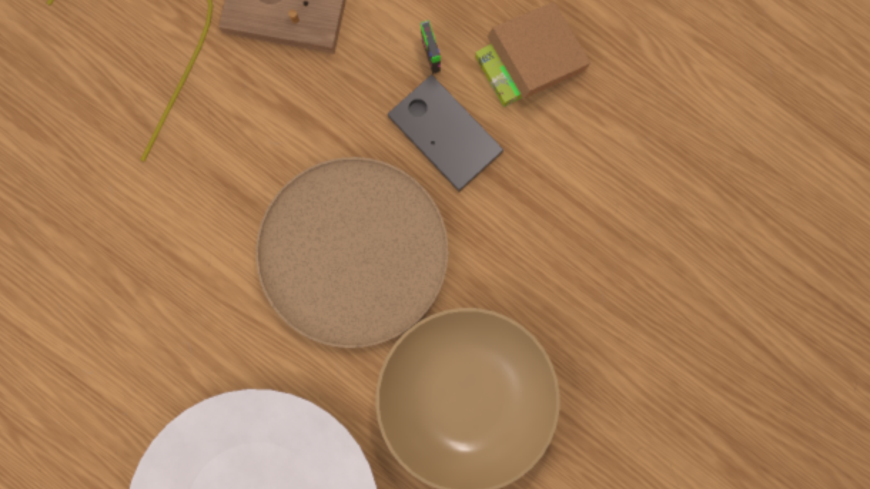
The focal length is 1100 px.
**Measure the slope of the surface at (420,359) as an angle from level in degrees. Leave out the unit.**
38

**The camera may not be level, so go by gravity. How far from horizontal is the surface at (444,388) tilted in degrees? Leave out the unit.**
0

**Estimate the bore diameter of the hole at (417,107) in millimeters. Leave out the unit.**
18

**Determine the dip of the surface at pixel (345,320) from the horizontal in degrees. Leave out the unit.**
0

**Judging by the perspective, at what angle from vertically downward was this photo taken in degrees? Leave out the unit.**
8

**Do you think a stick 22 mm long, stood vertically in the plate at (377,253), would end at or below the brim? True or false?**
False.

